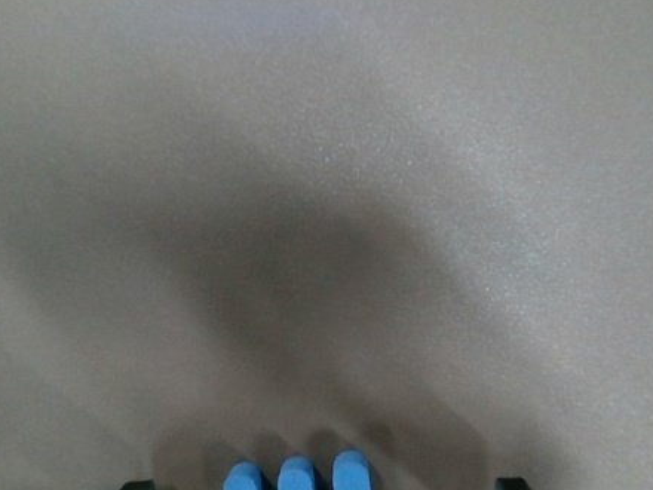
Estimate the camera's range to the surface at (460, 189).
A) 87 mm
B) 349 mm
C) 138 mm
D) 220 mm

C)

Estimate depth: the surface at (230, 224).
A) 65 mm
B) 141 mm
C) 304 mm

B)

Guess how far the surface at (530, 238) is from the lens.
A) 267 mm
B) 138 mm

B)

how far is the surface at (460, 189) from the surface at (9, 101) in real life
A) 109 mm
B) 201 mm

A)

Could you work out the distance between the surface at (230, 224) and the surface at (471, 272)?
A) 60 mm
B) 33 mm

A)

